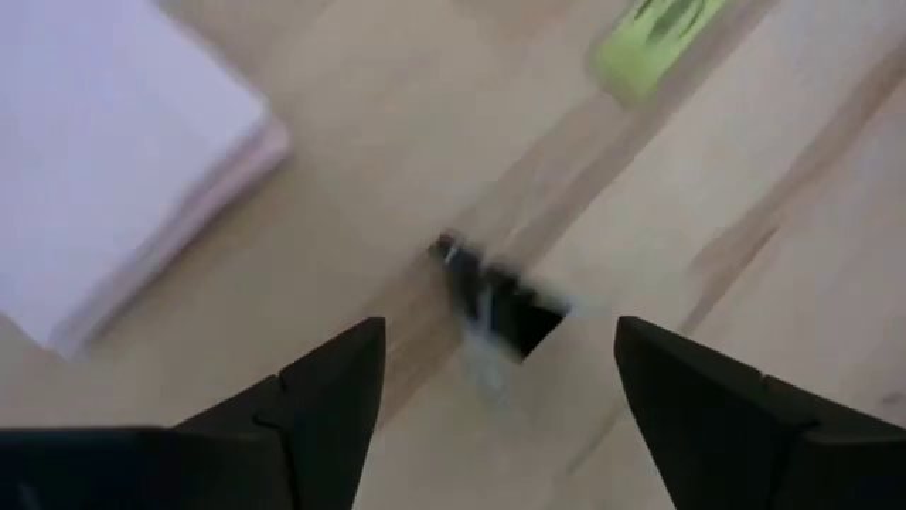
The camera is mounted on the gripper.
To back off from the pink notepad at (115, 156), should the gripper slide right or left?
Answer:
right
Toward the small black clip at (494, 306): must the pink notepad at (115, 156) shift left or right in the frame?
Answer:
right
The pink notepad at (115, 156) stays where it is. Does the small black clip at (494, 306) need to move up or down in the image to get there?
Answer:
up
